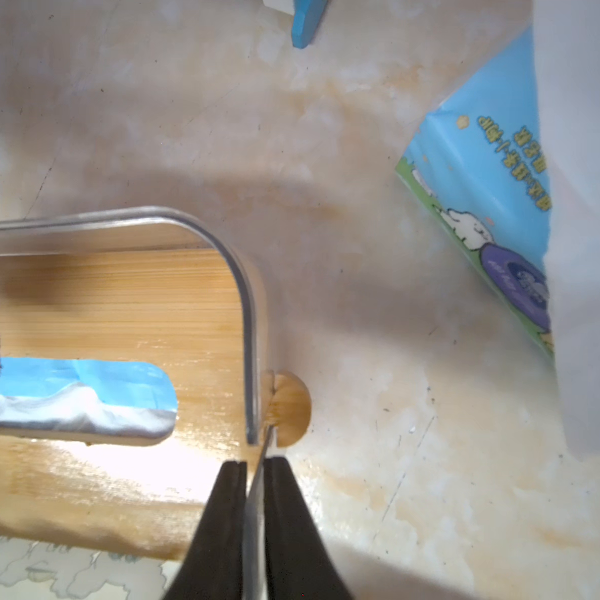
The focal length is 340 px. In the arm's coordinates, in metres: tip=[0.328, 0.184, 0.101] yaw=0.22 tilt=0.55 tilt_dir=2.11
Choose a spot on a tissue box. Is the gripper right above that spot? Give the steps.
Tissue box: pixel (471, 167)
Spot straight below the gripper: (253, 485)
Offset right in the picture: about 0.071 m
Offset up in the picture: about 0.093 m
Picture right, in the arm's axes = (cos(yaw), sin(yaw)) = (cos(0.22), sin(0.22)) = (0.976, 0.218)
Picture up, in the arm's axes = (-sin(yaw), cos(yaw)) = (-0.218, 0.976)
Move = offset right * picture right + offset up * picture up = 0.071 * (0.976, 0.218) + 0.093 * (-0.218, 0.976) = (0.049, 0.106) m
New position = tip + move = (0.328, 0.184) + (0.049, 0.106) = (0.377, 0.290) m
Distance to move = sqrt(0.049^2 + 0.106^2) = 0.117 m
Lined up (within 0.02 m)? 0.117 >= 0.02, so no
